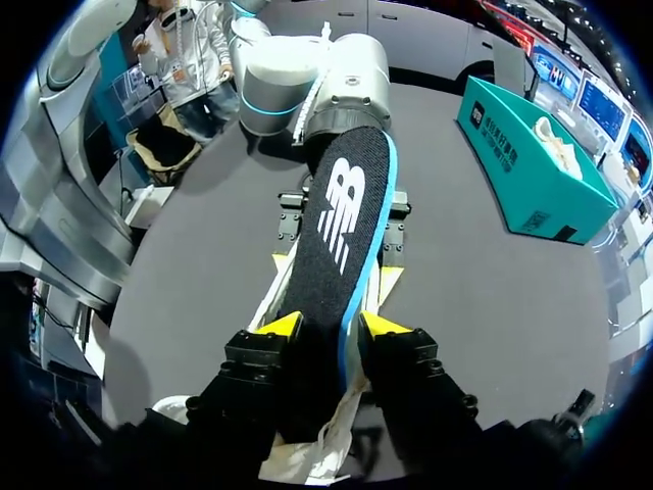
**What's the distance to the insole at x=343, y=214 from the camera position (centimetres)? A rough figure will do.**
The camera is 11 cm from the insole at x=343, y=214.

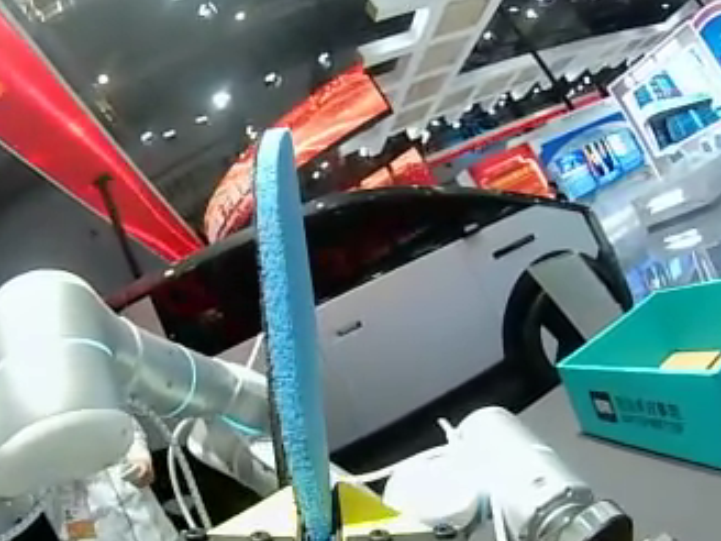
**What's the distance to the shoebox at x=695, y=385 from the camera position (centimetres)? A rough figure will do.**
The camera is 43 cm from the shoebox at x=695, y=385.

